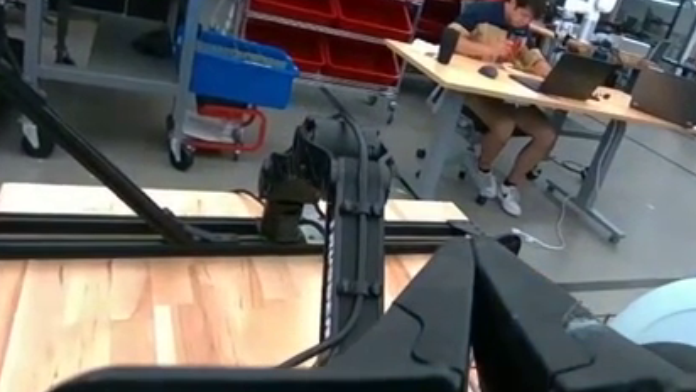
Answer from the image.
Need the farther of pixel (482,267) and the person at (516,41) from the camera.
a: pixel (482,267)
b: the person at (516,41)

b

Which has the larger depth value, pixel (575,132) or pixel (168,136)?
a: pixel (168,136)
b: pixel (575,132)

b

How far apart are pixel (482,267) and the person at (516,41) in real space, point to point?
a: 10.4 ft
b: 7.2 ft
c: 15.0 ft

a

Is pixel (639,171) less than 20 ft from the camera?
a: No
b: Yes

b

